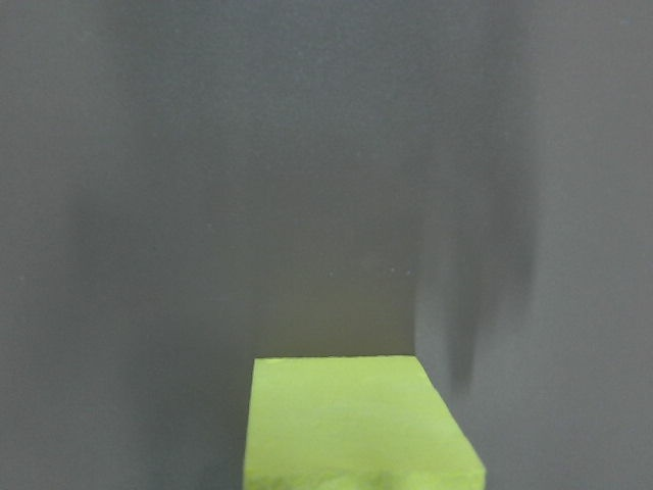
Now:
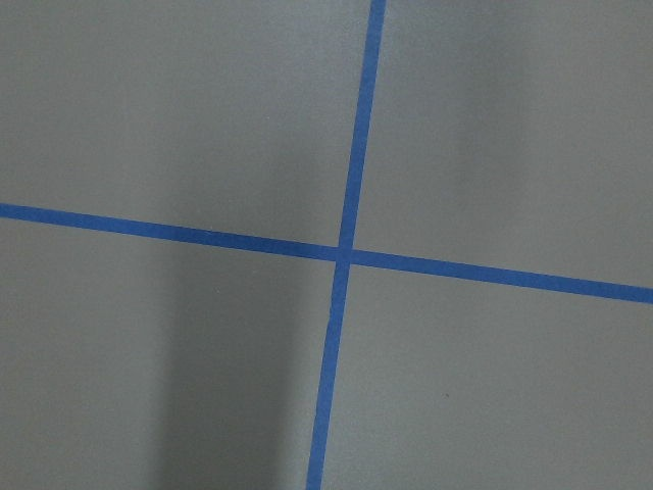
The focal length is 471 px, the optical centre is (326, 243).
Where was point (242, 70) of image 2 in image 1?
out of view
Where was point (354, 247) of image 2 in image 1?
out of view
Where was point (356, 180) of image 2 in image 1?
out of view
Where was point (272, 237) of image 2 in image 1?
out of view
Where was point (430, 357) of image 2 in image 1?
out of view
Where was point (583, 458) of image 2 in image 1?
out of view
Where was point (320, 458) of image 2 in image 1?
out of view
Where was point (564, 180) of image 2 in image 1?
out of view
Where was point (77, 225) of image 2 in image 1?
out of view
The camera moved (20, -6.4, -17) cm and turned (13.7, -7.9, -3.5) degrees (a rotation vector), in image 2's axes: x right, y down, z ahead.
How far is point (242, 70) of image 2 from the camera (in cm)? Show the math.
In image 1: out of view, so can't triangulate
Depth by eye: about 32.6 cm
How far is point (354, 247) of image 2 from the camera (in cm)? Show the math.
In image 1: out of view, so can't triangulate
Depth by eye: about 32.3 cm
